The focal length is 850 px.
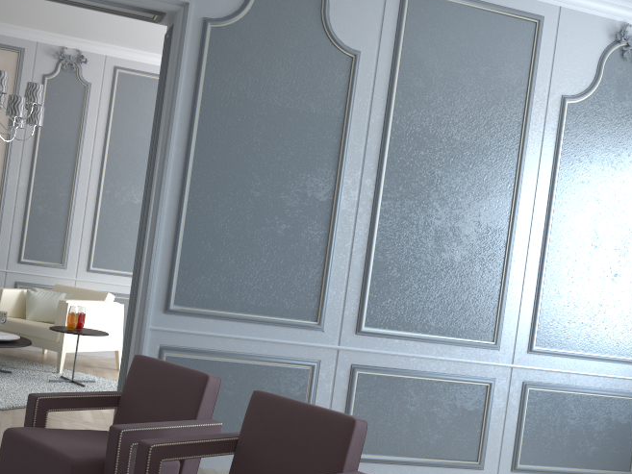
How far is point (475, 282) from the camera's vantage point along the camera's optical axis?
4633 mm

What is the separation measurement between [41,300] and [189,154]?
3.26m

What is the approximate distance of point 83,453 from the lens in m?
2.73

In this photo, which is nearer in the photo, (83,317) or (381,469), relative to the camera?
(381,469)

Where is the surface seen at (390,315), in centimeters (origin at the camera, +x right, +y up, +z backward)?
(39, -41, -448)

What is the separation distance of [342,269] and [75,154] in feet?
12.8

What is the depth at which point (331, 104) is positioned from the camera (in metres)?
4.36

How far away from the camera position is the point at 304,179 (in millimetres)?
4318

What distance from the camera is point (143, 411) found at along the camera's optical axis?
3.17m

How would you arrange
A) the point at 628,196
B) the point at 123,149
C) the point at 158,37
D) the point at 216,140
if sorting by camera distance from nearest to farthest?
the point at 216,140
the point at 628,196
the point at 158,37
the point at 123,149

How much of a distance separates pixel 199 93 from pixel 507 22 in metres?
1.75

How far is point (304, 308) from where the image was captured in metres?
4.32

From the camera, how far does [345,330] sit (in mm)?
4397

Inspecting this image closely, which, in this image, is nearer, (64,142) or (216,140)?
(216,140)

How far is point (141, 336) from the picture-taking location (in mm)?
4075

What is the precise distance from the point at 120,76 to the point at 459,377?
446cm

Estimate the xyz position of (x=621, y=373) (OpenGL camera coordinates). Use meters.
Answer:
(1.76, -0.79, -4.95)

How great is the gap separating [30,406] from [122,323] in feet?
12.9

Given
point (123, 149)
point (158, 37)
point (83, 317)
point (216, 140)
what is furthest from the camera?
point (123, 149)

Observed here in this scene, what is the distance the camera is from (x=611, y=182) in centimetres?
490

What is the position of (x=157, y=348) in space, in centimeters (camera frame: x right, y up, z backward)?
(-77, -54, -409)

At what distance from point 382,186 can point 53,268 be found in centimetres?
401

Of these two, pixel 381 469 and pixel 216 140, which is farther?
pixel 381 469
